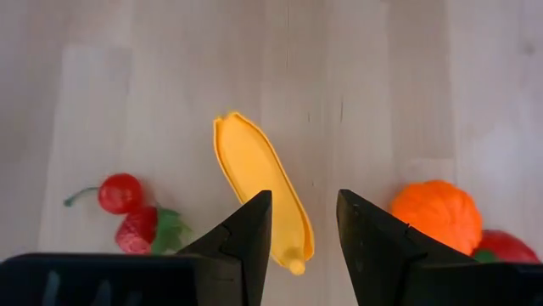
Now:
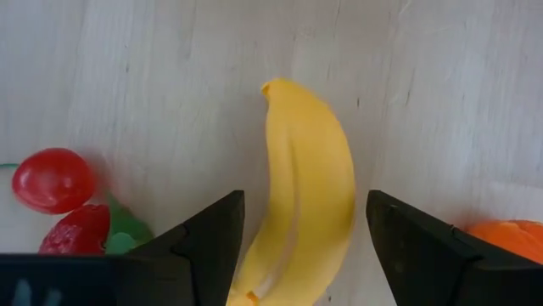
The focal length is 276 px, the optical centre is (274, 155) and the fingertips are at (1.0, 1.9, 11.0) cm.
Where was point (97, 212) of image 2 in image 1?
[147, 210]
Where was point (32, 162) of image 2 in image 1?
[107, 183]
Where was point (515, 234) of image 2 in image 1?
[430, 191]
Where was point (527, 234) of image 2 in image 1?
[437, 190]
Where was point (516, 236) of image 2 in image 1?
[430, 193]
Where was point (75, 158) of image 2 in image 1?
[131, 178]
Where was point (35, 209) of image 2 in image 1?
[111, 212]
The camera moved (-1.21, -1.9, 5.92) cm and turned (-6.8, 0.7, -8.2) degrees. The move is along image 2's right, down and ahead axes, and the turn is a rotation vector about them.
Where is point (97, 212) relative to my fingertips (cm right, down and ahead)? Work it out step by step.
Match in image 1: (147, 210)
Lens distortion: small
Corrected for the turn = (147, 210) rotated by (6.8, -0.7, 8.2) degrees = (140, 158)
Shift in y = 158 − 212 = -54 px
Pixels from centre = 158 − 155 = 3 px
Depth = (focal length × move down − pixels from centre × move ahead) ÷ shift = (276 × (-1.9) − 3 × 5.92) ÷ (-54) = (-524.4 − 17.76) ÷ (-54) = -542.16 ÷ (-54) = 10.0 cm
Right of the camera = (x − centre x) × depth ÷ focal length = (97 − 274) × 10.0 ÷ 276 = -6.4 cm
Down from the camera = (y − centre y) × depth ÷ focal length = (212 − 155) × 10.0 ÷ 276 = 2.1 cm
Offset = (right, down, depth) − fingertips = (-6.4, 2.1, 10.0) − (1.0, 1.9, 11.0) = (-7.4, 0.2, -1.0) cm
Between the fingers? no
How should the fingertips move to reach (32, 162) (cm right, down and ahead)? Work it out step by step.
Match in image 1: (107, 183)
Lens distortion: small
Corrected for the turn = (107, 183) rotated by (6.8, -0.7, 8.2) degrees = (102, 126)
Shift in x = 102 − 32 = 70 px
Pixels from centre = 102 − 274 = -172 px
Depth = (focal length × move right − pixels from centre × move ahead) ÷ shift = (276 × (-1.21) − (-172) × 5.92) ÷ 70 = (-333.96 − (-1018.24)) ÷ 70 = 684.28 ÷ 70 = 9.8 cm
Right of the camera = (x − centre x) × depth ÷ focal length = (32 − 274) × 9.8 ÷ 276 = -8.6 cm
Down from the camera = (y − centre y) × depth ÷ focal length = (162 − 155) × 9.8 ÷ 276 = 0.2 cm
Offset = (right, down, depth) − fingertips = (-8.6, 0.2, 9.8) − (1.0, 1.9, 11.0) = (-9.6, -1.7, -1.2) cm
Between the fingers? no
